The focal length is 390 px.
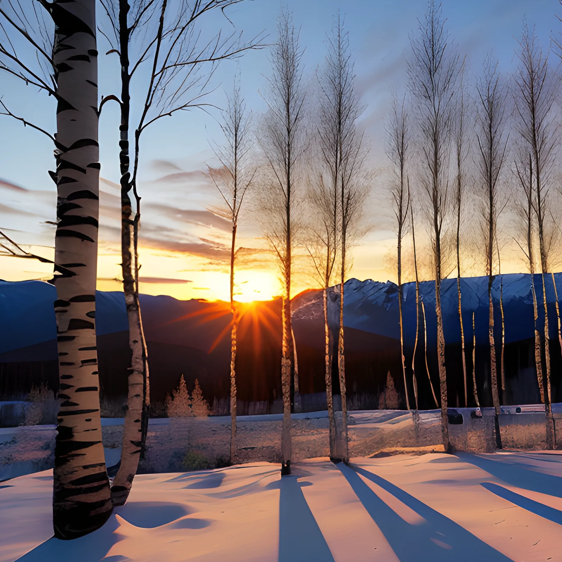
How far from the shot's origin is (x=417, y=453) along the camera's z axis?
11105mm

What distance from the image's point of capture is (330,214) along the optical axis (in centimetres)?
1129

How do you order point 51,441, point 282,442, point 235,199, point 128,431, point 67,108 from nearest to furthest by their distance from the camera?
point 67,108
point 128,431
point 282,442
point 235,199
point 51,441

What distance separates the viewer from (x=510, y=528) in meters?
2.93

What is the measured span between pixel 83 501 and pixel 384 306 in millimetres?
32638

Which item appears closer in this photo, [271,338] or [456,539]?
[456,539]

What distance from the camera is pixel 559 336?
15.6m

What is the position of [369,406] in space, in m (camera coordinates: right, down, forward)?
(5.60, 8.00, 24.96)

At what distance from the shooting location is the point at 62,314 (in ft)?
9.96

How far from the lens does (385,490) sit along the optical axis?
490cm

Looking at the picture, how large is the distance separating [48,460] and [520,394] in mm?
25132

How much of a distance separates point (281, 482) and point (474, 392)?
19.1m

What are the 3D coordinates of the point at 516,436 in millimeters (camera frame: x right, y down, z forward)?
(9175, 6072, 15252)

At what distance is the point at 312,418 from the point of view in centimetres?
2161

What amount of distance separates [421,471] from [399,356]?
22086 millimetres

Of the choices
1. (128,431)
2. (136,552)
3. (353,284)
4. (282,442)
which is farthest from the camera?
(353,284)

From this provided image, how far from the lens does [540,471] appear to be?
5.99 m

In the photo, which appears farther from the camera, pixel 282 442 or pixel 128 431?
pixel 282 442

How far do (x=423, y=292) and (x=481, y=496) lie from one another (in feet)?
109

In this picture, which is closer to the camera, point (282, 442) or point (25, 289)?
point (282, 442)

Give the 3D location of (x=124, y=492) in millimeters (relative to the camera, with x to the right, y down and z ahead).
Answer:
(-1472, 1996, 3731)

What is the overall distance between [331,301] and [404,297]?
32.9ft

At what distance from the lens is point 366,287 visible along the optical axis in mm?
36317
